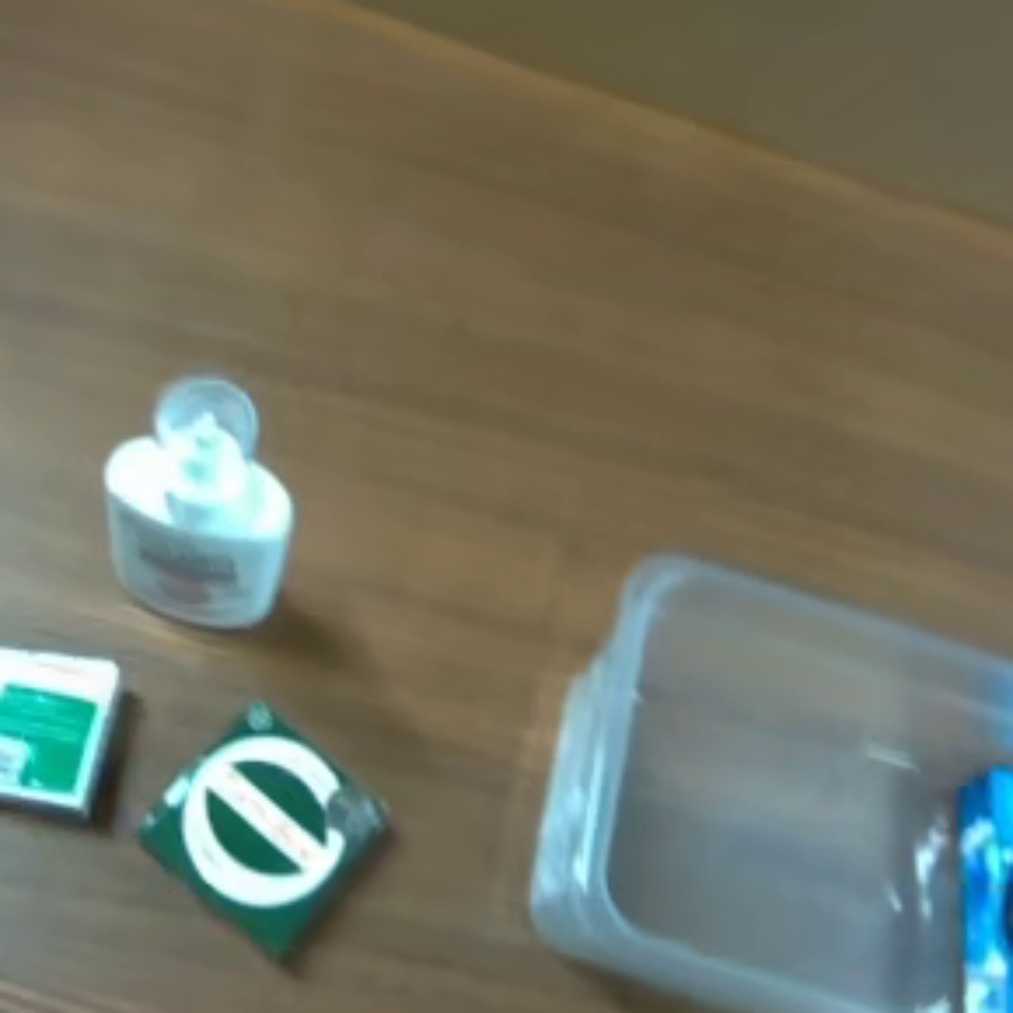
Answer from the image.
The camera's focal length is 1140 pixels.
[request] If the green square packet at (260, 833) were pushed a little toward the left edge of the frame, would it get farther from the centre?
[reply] Yes.
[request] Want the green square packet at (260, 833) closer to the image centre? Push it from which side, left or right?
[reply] Left.
